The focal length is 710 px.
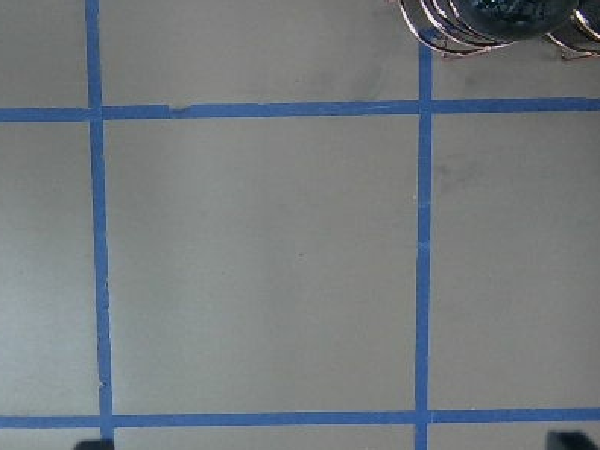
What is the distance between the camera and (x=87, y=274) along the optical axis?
53.6cm

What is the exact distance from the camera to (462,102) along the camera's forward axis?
523mm

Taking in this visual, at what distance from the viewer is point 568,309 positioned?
0.55m

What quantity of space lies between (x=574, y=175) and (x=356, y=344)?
20.7 cm

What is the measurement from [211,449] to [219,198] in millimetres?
198

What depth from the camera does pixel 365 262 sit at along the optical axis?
21.26 inches

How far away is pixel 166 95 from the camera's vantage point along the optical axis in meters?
0.52

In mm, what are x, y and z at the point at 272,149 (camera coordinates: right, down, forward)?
(-20, -56, 525)

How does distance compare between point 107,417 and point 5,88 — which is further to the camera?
point 107,417

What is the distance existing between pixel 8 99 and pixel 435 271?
345 mm

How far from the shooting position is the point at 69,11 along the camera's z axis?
0.51m

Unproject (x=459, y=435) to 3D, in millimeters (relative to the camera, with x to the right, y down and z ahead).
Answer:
(124, 163, 564)

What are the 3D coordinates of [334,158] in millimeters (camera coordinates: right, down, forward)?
(26, -49, 527)

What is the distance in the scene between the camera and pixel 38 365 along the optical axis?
0.55 m

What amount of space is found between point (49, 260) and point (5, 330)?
0.07 m

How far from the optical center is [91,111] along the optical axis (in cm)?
51.6

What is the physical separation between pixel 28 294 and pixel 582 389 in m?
0.43

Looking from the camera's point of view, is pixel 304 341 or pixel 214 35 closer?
pixel 214 35

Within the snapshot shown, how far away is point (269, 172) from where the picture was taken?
1.730 ft

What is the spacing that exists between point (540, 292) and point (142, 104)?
332 mm
